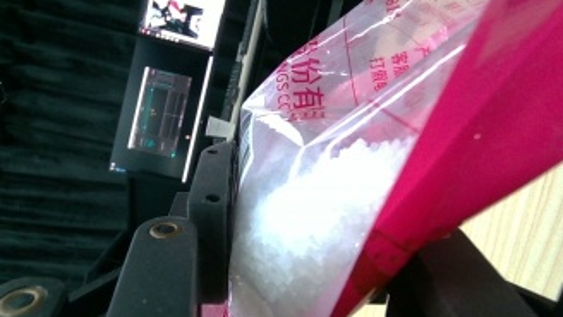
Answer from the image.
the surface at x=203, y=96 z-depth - 170 cm
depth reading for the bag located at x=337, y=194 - 7 cm
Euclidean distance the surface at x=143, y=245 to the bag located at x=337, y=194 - 4 cm
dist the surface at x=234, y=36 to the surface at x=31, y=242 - 159 cm
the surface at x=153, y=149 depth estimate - 168 cm
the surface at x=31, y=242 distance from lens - 197 cm
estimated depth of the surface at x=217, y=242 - 8 cm
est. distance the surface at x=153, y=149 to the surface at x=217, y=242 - 170 cm
